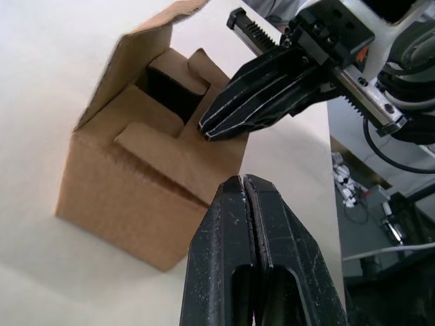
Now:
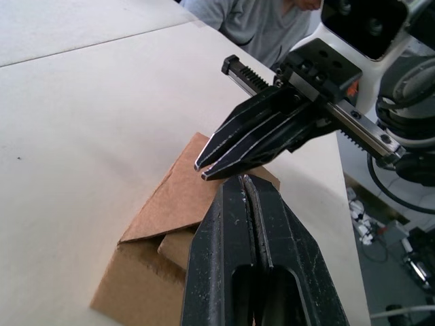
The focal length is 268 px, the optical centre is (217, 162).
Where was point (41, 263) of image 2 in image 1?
[1, 171]
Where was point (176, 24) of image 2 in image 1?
out of view
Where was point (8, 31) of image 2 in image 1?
out of view
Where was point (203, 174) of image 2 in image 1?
moved
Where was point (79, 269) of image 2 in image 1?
[44, 181]
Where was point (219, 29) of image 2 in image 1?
out of view
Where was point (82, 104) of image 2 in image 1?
[50, 24]
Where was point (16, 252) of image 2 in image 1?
out of view
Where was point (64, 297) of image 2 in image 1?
[26, 204]
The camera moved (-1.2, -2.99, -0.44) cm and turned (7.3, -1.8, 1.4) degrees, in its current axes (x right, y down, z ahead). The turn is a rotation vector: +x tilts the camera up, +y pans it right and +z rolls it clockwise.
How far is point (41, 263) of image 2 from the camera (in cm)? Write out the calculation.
Match in image 1: (1, 171)
Lens distortion: too large to triangulate
Estimated depth: about 14.3 cm
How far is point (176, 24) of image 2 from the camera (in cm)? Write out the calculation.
Match in image 1: out of view, so can't triangulate
Estimated depth: about 47.8 cm
